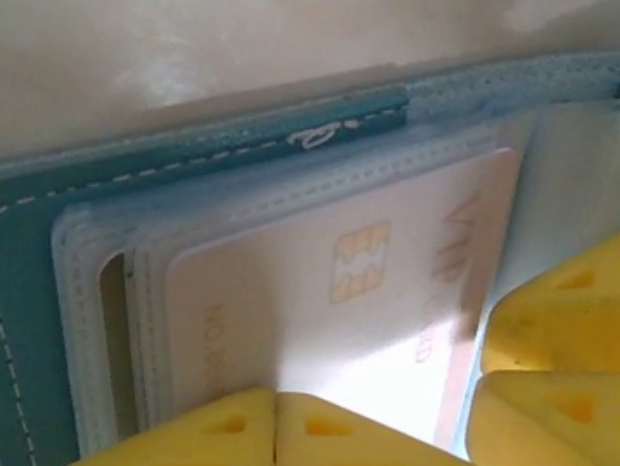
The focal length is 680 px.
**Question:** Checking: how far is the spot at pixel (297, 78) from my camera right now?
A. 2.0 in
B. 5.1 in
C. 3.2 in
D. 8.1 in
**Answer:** C

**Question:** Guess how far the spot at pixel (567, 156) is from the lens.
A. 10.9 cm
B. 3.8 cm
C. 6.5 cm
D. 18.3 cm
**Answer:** A

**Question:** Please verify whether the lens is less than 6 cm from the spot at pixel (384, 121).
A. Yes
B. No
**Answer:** B

